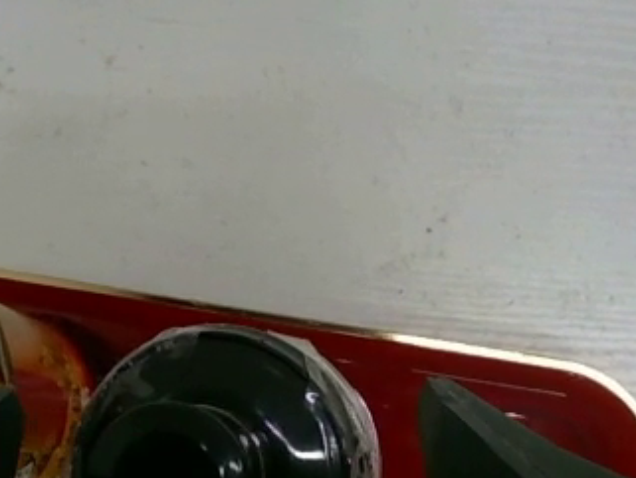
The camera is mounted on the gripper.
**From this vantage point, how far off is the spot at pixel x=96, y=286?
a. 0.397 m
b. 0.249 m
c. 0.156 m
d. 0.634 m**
b

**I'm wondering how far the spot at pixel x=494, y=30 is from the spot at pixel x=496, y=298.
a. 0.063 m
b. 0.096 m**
b

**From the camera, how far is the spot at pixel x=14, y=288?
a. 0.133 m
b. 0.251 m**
b

